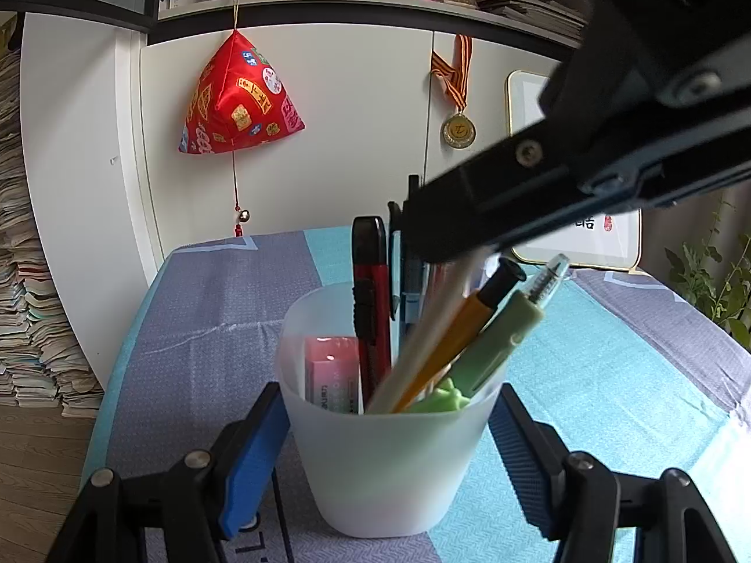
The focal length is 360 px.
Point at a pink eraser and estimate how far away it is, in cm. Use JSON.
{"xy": [332, 368], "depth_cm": 12.6}
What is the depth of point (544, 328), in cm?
28.1
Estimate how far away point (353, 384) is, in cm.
12.5
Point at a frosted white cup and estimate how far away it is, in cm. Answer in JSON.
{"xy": [391, 441], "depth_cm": 9.0}
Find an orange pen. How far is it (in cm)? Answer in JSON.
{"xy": [466, 331], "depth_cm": 10.0}
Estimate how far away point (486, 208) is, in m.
0.066
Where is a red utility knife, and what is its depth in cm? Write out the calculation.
Position in the image: (370, 290)
Opposite edges: (353, 311), (390, 311)
Size in pixels = 390 - 353 = 37 px
Actual size: about 1.4 cm
Depth = focal length * actual size / size in pixels = 360 * 1.4 / 37 = 13.6 cm
